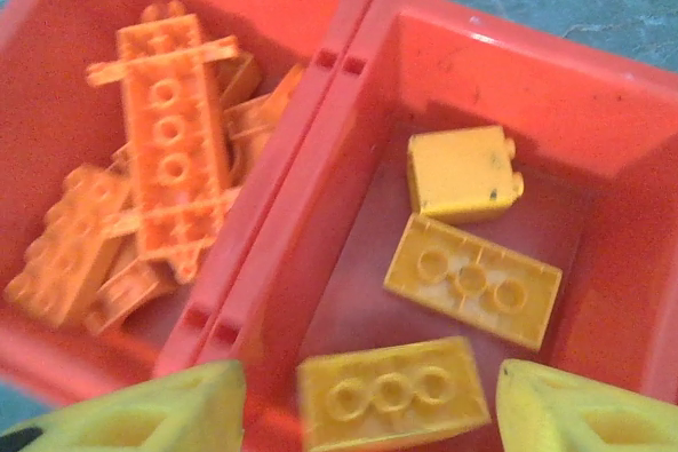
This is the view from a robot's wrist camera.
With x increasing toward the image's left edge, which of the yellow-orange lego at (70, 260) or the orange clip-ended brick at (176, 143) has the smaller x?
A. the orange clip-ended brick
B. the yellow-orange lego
A

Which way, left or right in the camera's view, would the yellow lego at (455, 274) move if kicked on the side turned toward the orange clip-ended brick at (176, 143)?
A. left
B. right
B

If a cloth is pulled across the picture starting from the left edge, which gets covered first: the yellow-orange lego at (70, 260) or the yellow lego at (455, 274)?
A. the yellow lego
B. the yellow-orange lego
B

